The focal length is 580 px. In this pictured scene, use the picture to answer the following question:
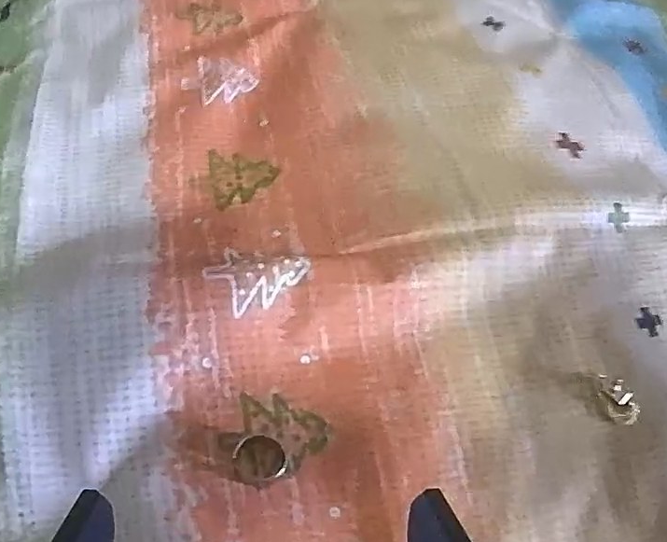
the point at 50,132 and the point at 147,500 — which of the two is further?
the point at 50,132

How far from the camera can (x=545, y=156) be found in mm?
302

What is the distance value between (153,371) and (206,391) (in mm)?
22

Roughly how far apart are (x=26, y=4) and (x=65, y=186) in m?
0.193

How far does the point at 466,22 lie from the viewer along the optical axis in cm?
36.5

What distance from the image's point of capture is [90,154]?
26.8 centimetres

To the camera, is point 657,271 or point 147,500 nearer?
point 147,500

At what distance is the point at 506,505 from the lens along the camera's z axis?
0.206 m

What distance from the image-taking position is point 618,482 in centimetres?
21.5

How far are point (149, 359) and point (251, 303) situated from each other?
47mm

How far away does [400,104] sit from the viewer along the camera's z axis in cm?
31.0

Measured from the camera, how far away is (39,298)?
212 mm

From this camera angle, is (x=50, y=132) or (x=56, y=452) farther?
(x=50, y=132)

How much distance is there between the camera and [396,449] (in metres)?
0.213

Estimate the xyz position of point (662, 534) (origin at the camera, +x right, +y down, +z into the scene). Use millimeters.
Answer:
(150, 107, 204)

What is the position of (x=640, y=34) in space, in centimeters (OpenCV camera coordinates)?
(26.6, -21.1, 41.3)

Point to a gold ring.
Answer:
(257,460)

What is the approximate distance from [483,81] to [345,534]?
10.51 inches
